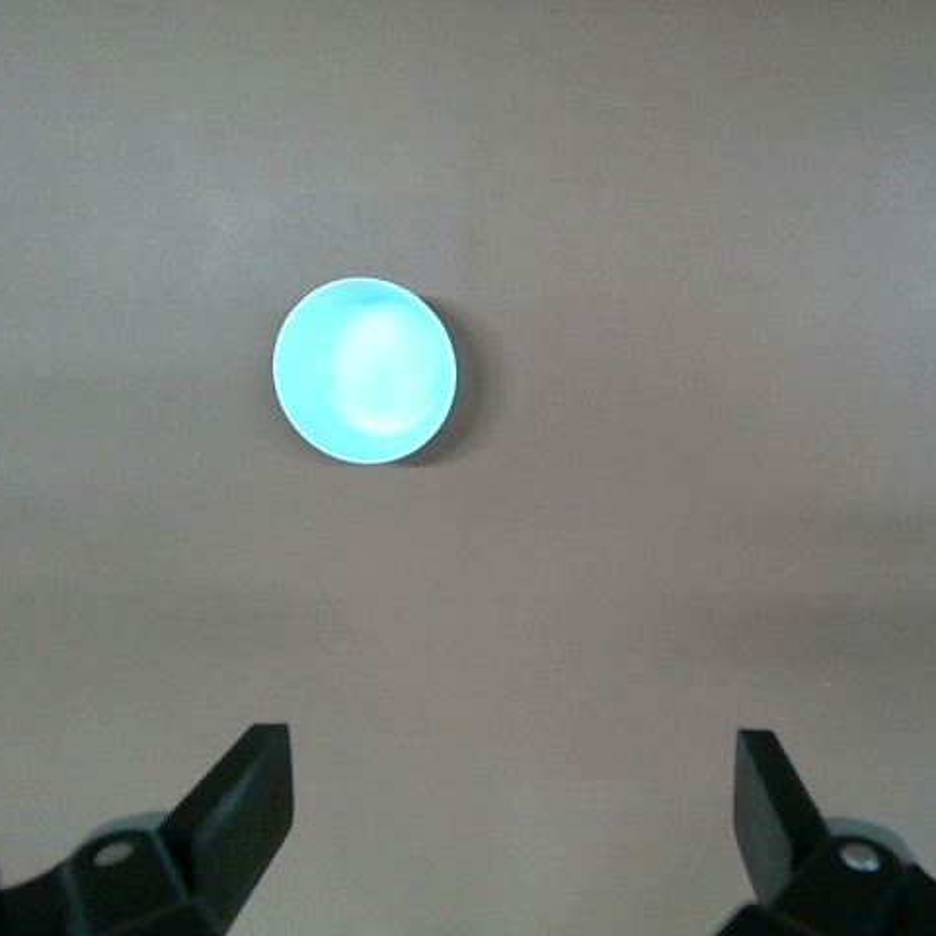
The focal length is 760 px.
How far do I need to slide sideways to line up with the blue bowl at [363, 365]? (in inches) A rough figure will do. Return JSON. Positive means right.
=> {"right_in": -5}
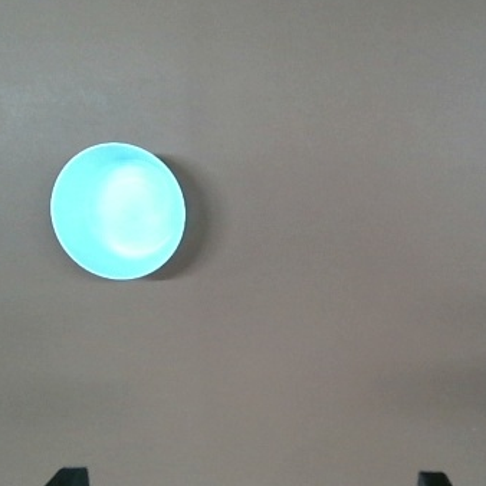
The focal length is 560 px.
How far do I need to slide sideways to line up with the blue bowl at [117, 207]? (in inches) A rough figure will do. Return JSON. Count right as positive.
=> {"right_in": -6}
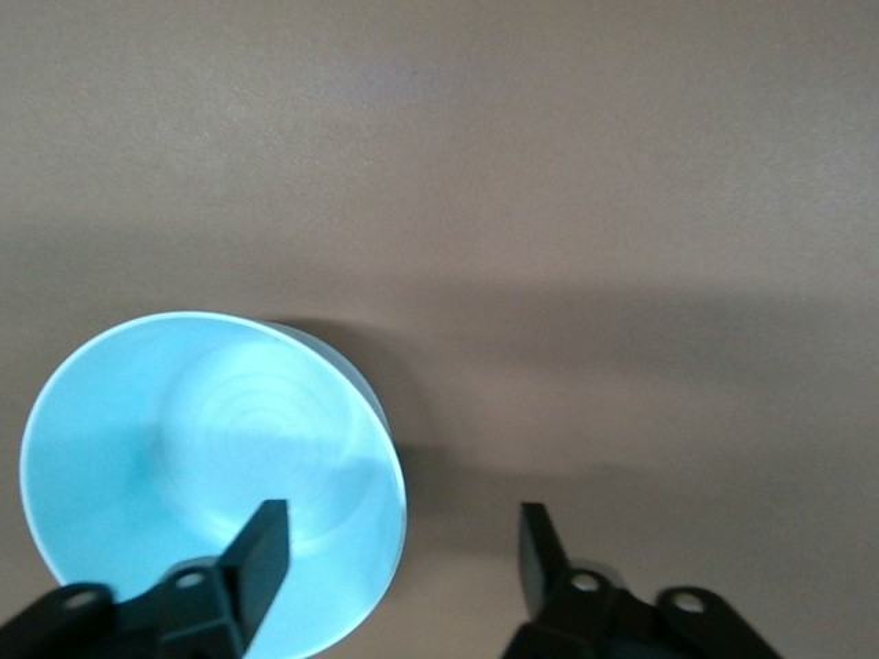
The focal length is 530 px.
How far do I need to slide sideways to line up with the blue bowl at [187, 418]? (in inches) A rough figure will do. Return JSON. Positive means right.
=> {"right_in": -3}
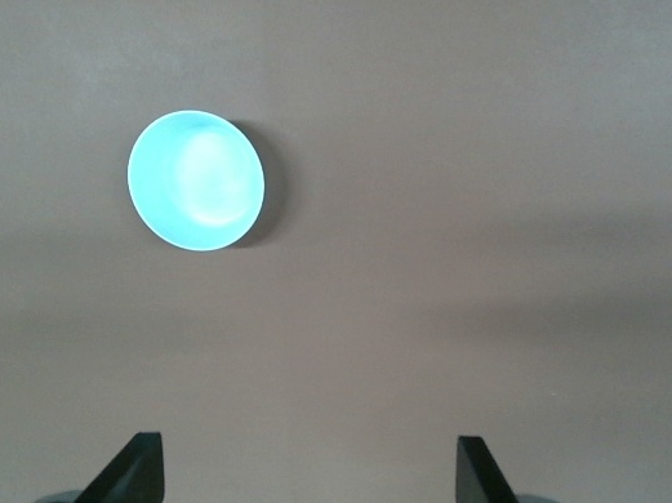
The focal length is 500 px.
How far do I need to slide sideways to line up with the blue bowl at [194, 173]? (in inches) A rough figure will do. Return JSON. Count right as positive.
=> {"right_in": -5}
